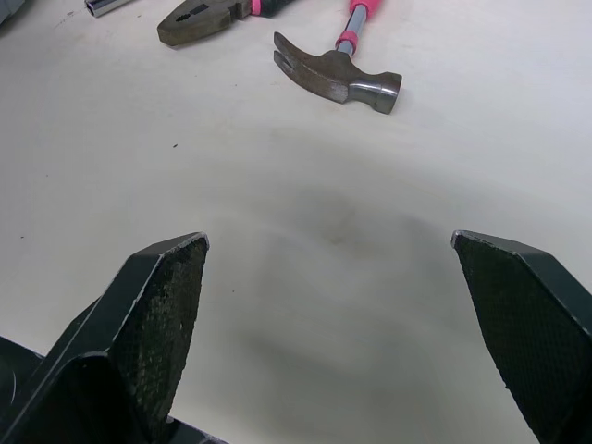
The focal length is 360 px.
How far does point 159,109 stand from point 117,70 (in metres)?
0.041

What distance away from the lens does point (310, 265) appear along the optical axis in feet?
0.462

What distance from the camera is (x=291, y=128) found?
18.1 cm

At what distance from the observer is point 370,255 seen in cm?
14.5

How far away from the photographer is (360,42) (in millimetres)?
216

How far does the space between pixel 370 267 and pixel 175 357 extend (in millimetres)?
86

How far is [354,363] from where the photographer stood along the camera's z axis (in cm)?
11.6

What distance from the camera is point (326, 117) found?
0.606ft

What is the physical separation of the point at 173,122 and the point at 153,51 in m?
0.059

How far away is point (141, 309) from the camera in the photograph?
0.062m

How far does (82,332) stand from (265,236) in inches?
3.66

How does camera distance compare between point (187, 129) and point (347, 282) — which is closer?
point (347, 282)

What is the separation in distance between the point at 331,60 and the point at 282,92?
3.0cm

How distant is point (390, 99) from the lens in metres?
0.179

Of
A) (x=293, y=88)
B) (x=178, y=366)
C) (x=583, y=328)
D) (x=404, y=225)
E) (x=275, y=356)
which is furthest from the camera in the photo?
(x=293, y=88)

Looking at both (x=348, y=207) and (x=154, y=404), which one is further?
(x=348, y=207)

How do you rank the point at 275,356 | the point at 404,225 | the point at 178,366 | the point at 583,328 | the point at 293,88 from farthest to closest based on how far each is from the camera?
the point at 293,88
the point at 404,225
the point at 275,356
the point at 178,366
the point at 583,328

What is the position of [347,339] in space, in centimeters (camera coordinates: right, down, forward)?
(1.8, 4.0, 12.3)

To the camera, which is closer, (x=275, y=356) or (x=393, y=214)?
(x=275, y=356)

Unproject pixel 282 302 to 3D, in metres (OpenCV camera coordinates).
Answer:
(-0.005, 0.029, 0.131)

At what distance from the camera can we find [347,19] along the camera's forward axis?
0.733ft

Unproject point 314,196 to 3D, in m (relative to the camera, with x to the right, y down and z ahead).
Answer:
(0.008, -0.011, 0.160)

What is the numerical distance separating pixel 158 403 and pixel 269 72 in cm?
17.9
